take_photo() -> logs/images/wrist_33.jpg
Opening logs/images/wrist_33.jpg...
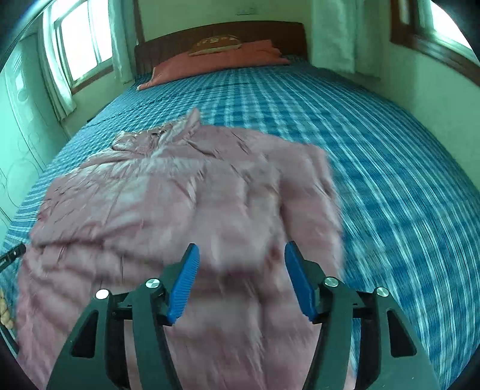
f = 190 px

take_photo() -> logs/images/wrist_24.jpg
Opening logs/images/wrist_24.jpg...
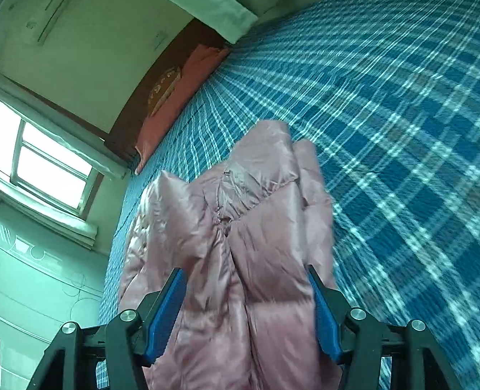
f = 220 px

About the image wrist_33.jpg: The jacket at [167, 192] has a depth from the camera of 20 cm.
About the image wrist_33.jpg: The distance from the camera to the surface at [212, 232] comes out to 16 cm.
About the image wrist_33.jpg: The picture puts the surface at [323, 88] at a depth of 52 cm.
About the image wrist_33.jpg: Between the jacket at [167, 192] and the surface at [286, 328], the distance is 18 cm.
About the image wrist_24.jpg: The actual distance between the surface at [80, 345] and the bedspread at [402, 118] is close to 27 cm.
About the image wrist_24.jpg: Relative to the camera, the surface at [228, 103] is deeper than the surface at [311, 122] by 31 cm.
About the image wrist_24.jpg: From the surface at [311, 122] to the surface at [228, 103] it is 37 cm.
